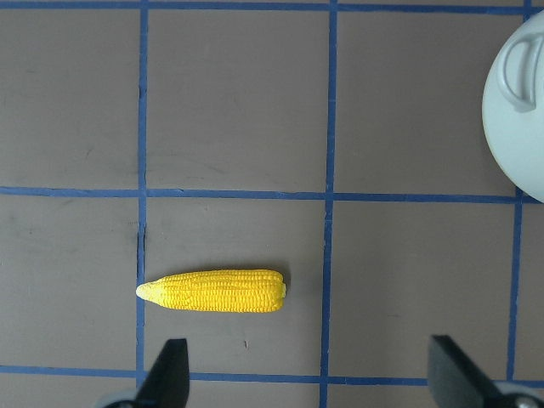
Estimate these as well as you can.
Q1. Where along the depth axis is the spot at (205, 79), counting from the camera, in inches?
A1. 19.7 inches

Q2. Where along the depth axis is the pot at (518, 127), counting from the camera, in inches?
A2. 15.8 inches

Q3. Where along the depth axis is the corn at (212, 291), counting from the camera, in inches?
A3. 18.3 inches

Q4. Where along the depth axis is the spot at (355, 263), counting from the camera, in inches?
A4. 19.9 inches

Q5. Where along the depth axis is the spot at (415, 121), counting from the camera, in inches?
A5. 19.6 inches

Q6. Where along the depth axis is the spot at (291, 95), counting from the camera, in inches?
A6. 19.6 inches

